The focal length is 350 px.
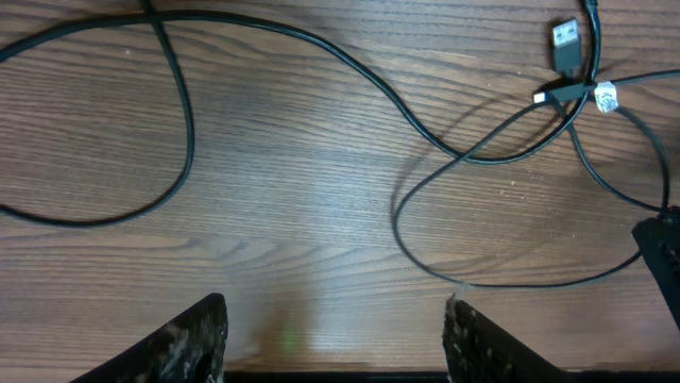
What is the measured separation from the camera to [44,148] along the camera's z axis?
218 millimetres

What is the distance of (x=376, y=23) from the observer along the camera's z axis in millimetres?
192

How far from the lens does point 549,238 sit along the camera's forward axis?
0.308 metres

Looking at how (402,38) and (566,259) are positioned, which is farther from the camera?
(566,259)

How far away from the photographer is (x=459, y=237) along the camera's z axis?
0.976ft

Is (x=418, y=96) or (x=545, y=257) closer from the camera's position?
(x=418, y=96)

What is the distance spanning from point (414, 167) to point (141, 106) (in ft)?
0.600

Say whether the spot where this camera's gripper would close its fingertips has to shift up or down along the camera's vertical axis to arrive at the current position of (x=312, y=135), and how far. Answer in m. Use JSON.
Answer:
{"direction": "up", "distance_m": 0.071}

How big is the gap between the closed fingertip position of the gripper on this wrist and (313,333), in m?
0.292

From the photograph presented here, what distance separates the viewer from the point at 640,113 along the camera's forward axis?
0.240 meters

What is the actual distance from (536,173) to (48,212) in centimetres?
36.2

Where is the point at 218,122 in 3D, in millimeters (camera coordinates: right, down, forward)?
(-78, -44, 218)

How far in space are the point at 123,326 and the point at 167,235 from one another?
0.134m

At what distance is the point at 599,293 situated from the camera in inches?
14.33

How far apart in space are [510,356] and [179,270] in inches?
11.28

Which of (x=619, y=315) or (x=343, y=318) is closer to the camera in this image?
(x=343, y=318)

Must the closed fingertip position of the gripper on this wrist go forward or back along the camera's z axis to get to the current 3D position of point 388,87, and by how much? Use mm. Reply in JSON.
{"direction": "forward", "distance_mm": 115}

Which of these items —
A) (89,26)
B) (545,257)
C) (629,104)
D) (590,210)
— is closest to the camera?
(89,26)

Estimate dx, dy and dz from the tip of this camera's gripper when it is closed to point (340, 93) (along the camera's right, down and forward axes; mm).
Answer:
(1, -95, 118)

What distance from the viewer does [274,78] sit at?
8.07 inches

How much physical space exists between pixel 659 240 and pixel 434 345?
10.03 inches

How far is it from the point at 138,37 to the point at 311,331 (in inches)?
11.77

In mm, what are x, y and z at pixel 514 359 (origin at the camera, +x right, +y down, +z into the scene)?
(32, 30, 62)

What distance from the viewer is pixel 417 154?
244 mm

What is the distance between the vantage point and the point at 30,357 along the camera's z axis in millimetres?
345

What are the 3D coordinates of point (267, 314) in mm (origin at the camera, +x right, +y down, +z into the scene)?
(-72, 119, 337)

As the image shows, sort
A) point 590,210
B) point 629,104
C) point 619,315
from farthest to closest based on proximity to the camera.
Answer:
point 619,315
point 590,210
point 629,104
